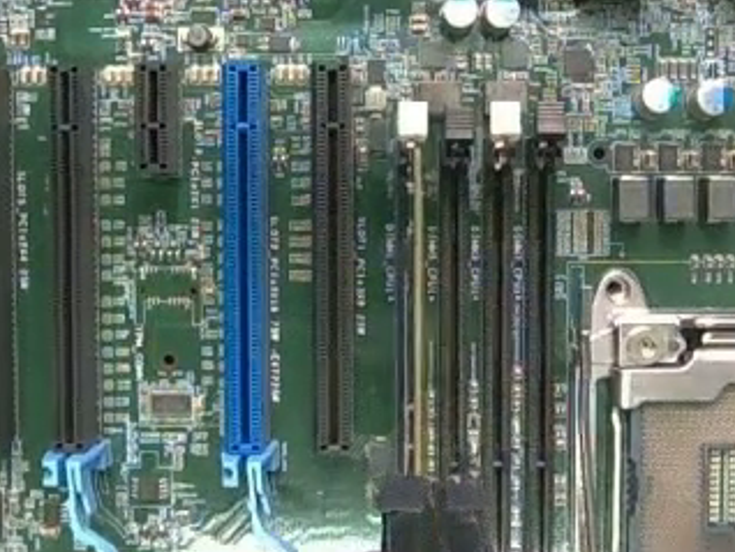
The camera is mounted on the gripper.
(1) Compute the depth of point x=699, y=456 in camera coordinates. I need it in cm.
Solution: about 21.7cm
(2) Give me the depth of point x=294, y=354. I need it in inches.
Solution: about 8.7in
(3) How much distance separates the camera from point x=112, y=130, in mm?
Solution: about 217mm
